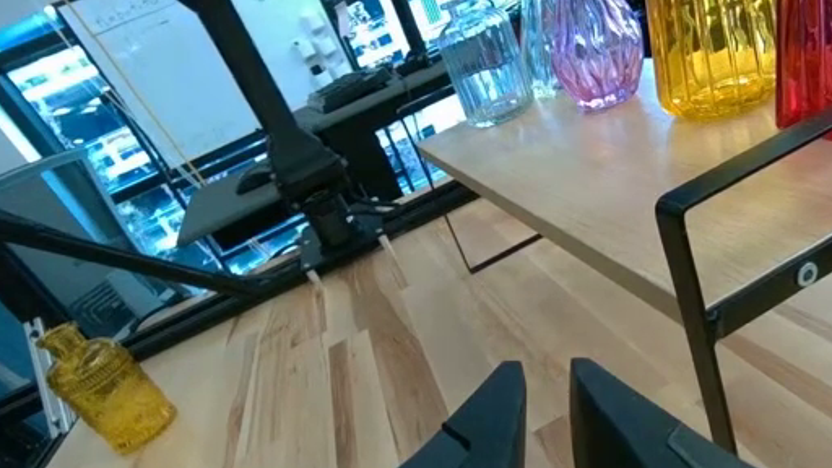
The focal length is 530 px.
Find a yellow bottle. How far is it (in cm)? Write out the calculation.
Position in the image: (98, 379)
Edges: (49, 332), (156, 434)
Span in the image = √((156 - 49)² + (434 - 332)²) = 148 px
Actual span ≈ 13.0 cm
Distance = focal length × actual span / span in the image = 530 × 13.0 / 148 = 46.6 cm
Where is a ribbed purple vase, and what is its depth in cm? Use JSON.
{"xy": [595, 56], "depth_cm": 34.4}
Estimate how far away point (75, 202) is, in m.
1.612
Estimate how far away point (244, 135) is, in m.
3.047
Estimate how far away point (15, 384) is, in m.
1.523
